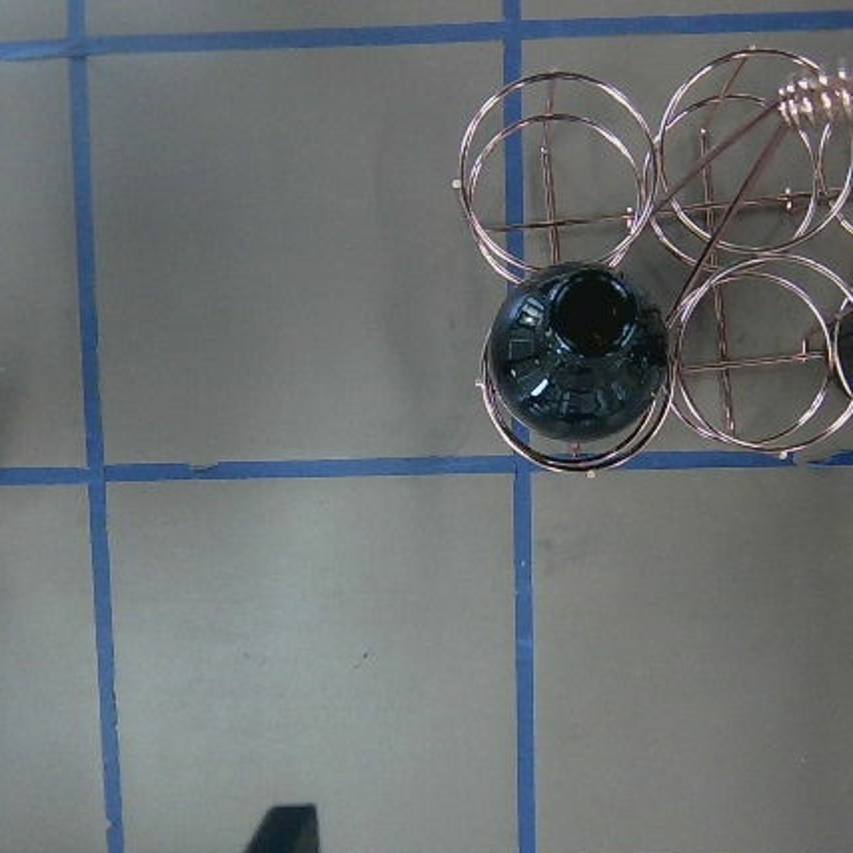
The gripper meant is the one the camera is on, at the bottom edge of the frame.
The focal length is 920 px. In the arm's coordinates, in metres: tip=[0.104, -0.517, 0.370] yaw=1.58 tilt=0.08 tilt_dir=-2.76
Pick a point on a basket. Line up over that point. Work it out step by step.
Basket: at (742, 382)
Where the gripper would land: (568, 566)
Gap right in the picture ≈ 0.100 m
Gap up in the picture ≈ 0.104 m
Picture right, in the arm's axes = (cos(yaw), sin(yaw)) = (cos(1.58), sin(1.58)) = (-0.009, 1.000)
Picture up, in the arm's axes = (-sin(yaw), cos(yaw)) = (-1.000, -0.009)
Move = gap right * picture right + gap up * picture up = 0.100 * (-0.009, 1.000) + 0.104 * (-1.000, -0.009) = (-0.105, 0.099) m
New position = tip + move = (0.104, -0.517) + (-0.105, 0.099) = (-0.001, -0.418) m
Length of the move = sqrt((-0.105)^2 + 0.099^2) = 0.144 m
Lined up to begin with (within 0.02 m)? 0.144 >= 0.02, so no
